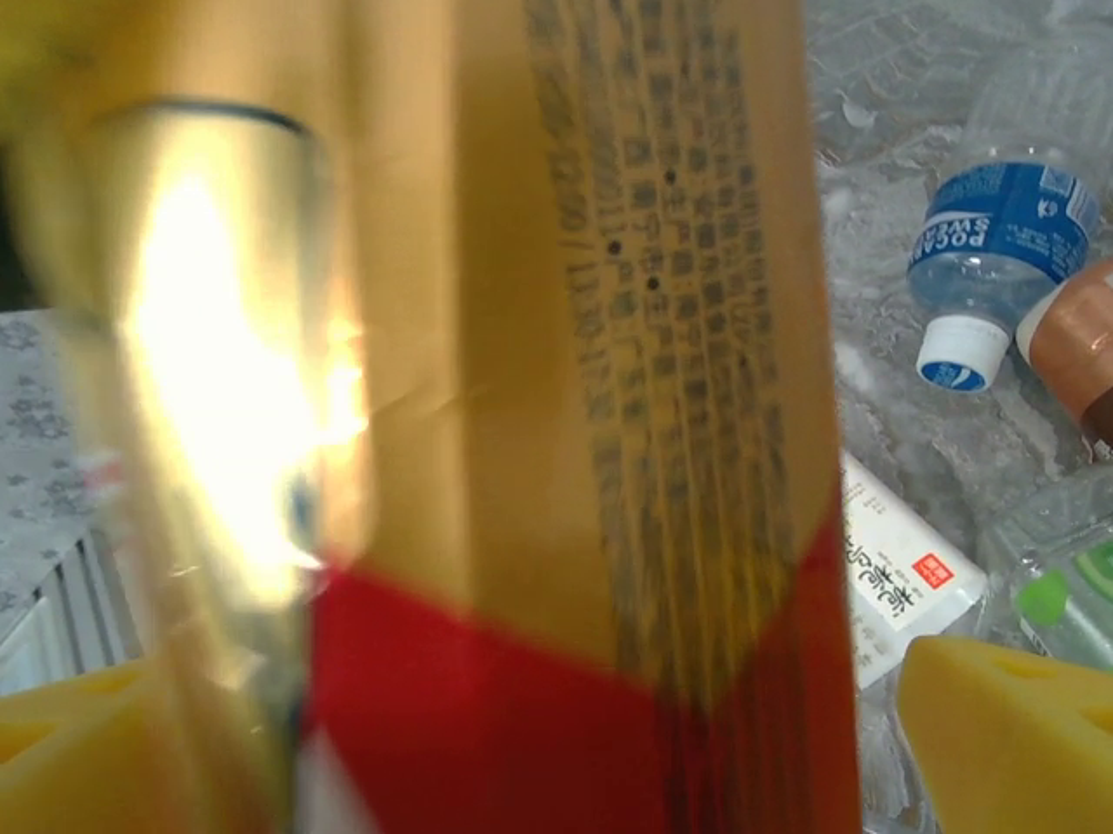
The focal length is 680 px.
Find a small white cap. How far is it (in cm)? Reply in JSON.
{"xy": [964, 348], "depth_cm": 27.3}
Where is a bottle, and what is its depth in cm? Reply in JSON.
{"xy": [1011, 221], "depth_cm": 26.9}
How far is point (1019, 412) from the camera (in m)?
0.294
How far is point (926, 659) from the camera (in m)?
0.088
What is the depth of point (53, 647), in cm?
57.9
